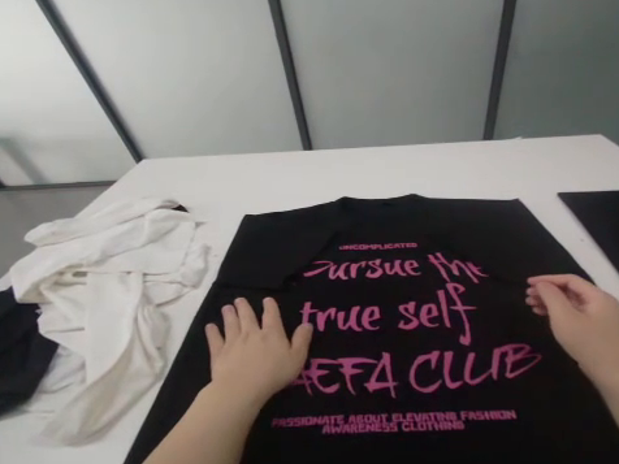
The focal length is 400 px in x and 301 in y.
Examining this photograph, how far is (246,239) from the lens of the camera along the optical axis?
0.731 m

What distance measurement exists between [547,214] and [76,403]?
2.477ft

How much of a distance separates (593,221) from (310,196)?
52.3 cm

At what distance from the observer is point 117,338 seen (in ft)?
1.805

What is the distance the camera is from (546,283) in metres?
0.455

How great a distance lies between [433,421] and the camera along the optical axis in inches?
16.26

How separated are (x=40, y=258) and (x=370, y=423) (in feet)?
1.952

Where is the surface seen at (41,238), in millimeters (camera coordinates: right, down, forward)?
(-463, 10, 766)

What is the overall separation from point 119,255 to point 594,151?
1.055m

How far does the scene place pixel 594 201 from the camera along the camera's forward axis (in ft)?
2.306

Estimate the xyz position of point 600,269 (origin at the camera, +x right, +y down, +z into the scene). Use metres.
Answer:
(0.425, 0.070, 0.551)

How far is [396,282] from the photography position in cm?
58.7

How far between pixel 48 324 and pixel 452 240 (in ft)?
2.011

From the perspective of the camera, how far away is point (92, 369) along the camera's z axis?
1.716 feet

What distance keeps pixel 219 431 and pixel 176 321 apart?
9.42 inches

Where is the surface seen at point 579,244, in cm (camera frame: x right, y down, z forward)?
(43.2, 2.4, 60.4)

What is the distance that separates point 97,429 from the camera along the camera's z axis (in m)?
0.470

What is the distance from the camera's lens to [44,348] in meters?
0.579
